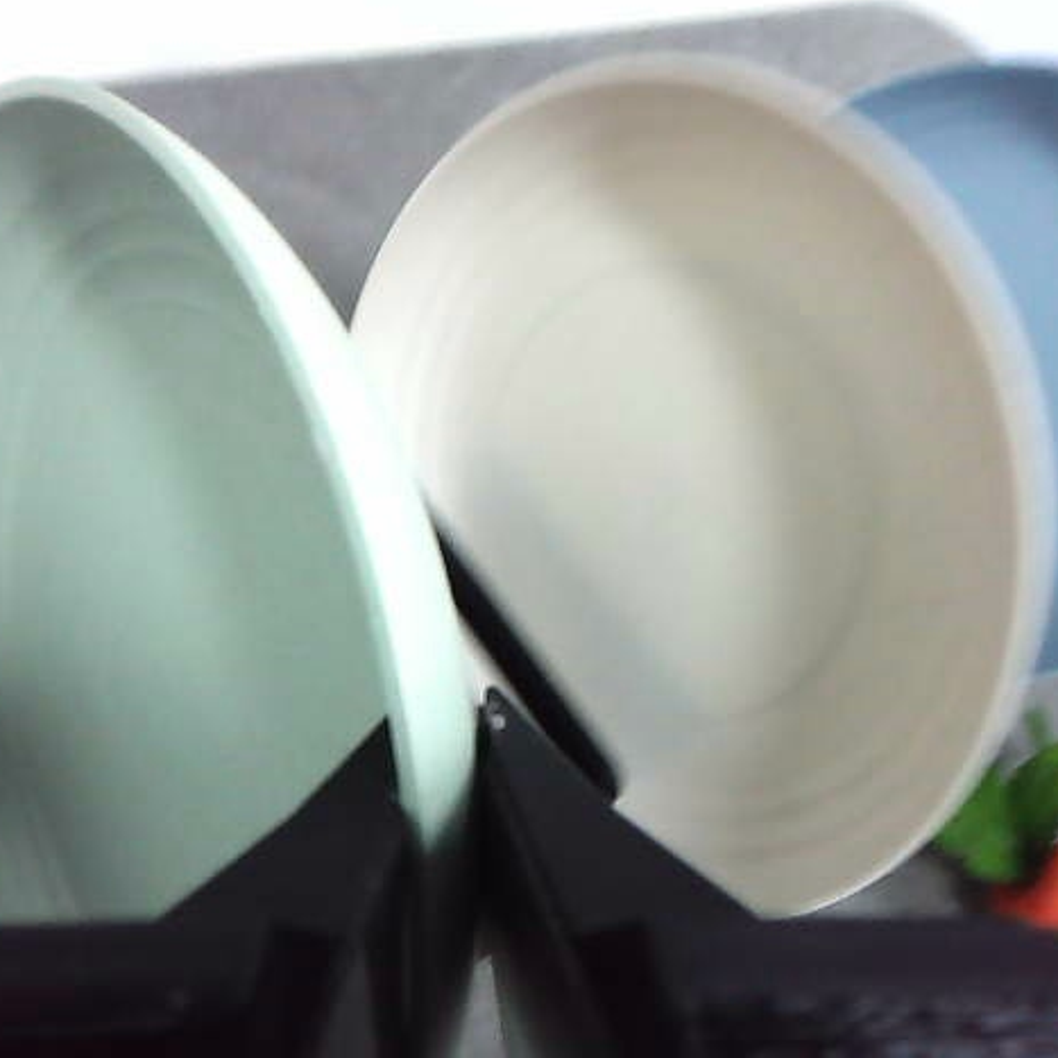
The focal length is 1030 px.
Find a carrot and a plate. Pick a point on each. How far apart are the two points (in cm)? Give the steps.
Carrot: at (1054, 882), depth ≈ 32.2 cm
Plate: at (701, 368), depth ≈ 25.0 cm
Gap in the image plane ≈ 19.7 cm
Depth gap = 32.2 - 25.0 = 7.2 cm
Total distance = √(gap in the image plane² + depth gap²) = √(19.7² + 7.2²) = 21.0 cm
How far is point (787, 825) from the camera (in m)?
0.235
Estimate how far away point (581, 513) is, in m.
0.289
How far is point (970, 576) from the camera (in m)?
0.200
